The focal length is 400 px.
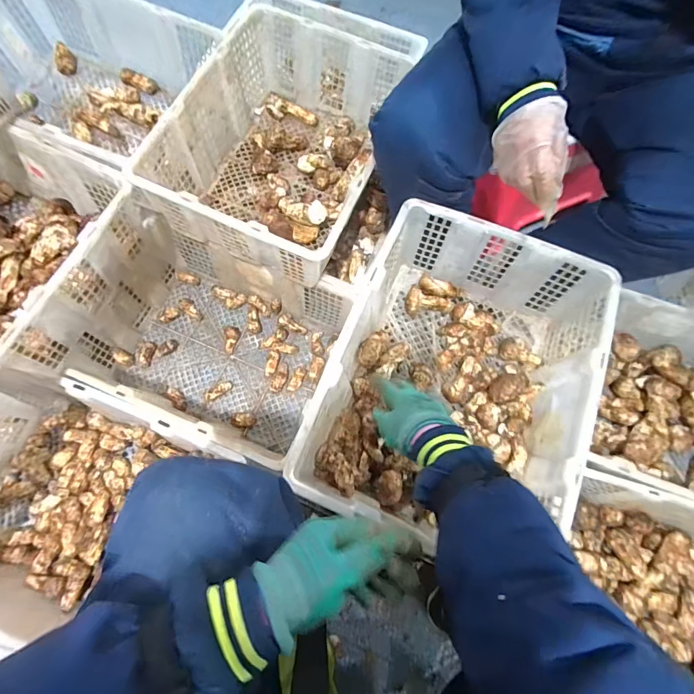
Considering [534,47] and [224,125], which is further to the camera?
[224,125]

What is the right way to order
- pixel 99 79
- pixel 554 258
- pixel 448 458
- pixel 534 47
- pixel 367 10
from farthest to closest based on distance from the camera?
pixel 367 10, pixel 99 79, pixel 554 258, pixel 534 47, pixel 448 458

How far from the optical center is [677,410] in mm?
824

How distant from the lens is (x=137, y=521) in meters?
0.354

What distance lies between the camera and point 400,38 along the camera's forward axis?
1.018 meters

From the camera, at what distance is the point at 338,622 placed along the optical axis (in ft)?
2.370

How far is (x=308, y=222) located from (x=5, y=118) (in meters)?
0.485

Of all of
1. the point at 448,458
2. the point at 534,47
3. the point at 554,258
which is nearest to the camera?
the point at 448,458

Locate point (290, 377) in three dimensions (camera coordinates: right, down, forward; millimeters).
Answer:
(-119, 65, 849)

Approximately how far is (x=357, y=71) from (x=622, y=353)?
777 mm

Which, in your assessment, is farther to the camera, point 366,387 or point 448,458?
point 366,387

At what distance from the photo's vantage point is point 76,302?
0.635 meters

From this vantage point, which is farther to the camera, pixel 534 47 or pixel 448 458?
pixel 534 47

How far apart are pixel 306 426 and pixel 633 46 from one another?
2.262 feet

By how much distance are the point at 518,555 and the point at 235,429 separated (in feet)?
2.071

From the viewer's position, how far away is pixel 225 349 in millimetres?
867

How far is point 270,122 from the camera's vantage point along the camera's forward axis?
868 mm

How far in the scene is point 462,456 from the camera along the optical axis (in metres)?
0.393

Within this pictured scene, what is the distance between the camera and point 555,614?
0.916 ft

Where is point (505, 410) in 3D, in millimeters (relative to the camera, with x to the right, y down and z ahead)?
(246, 99, 625)

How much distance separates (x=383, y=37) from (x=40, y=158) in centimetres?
83.5

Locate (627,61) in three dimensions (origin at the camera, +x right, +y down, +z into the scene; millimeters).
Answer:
(399, -407, 572)

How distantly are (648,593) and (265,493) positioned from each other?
0.723 meters
